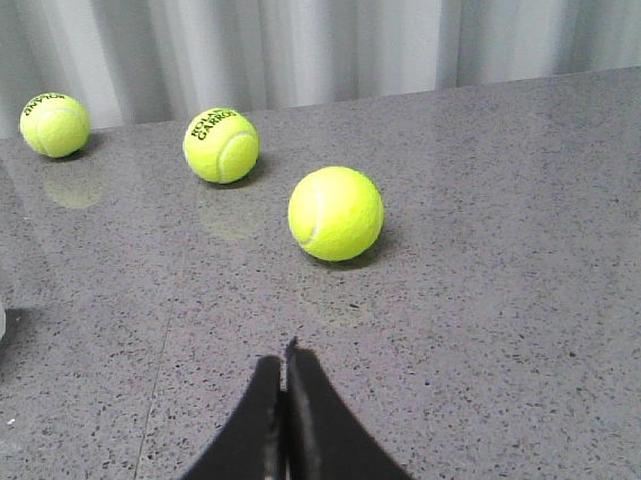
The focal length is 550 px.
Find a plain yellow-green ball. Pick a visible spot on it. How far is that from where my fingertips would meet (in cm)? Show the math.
Where the fingertips would meet: pixel (291, 395), depth ≈ 11.7 cm
Plain yellow-green ball: pixel (337, 204), depth ≈ 36.6 cm
Ahead = object depth - fingertip depth = 36.6 - 11.7 = 24.9 cm
Right of the fingertips ≈ 3.7 cm
Down from the fingertips ≈ -5.7 cm
Total distance = sqrt(ahead^2 + right^2 + down^2) = sqrt(24.9^2 + 3.7^2 + (-5.7)^2) = 25.8 cm
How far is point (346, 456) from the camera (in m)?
0.075
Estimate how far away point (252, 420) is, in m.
0.086
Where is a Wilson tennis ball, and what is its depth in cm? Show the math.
Pixel: (221, 142)
Edges: (194, 119), (247, 172)
Apparent size = sqrt((247 - 194)^2 + (172 - 119)^2) = 75 px
True size ≈ 6.6 cm
Depth = focal length * true size / apparent size = 550 * 6.6 / 75 = 48.4 cm
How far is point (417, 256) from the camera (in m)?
0.396
